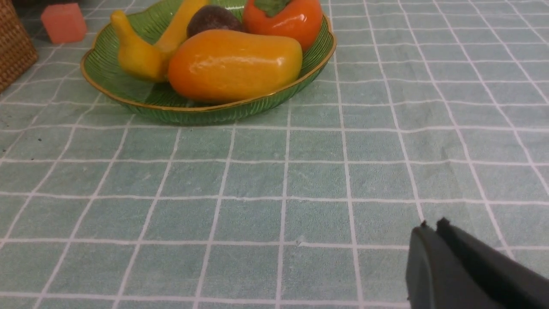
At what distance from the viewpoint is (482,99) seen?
14.27 inches

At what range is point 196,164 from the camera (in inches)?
12.42

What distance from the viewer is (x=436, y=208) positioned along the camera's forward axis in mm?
273

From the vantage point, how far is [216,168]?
0.312 metres

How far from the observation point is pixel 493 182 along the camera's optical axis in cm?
28.8

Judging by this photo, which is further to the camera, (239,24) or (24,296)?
(239,24)

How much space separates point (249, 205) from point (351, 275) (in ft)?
0.288

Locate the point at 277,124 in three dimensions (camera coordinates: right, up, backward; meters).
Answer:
(-0.005, 0.033, -0.348)

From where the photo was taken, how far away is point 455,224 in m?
0.263

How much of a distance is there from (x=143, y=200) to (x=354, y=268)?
161mm

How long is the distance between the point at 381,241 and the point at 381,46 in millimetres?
269

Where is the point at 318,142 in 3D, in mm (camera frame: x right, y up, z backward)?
(30, 16, -328)

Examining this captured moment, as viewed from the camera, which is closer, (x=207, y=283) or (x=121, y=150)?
(x=207, y=283)

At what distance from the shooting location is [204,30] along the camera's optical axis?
1.223ft

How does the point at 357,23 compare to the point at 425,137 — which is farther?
the point at 357,23

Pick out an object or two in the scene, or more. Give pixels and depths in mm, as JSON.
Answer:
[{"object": "plate", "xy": [240, 110], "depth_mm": 321}, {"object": "mango", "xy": [233, 65], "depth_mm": 331}]

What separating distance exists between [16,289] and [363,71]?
34.8 cm

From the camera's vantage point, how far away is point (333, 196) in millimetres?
286
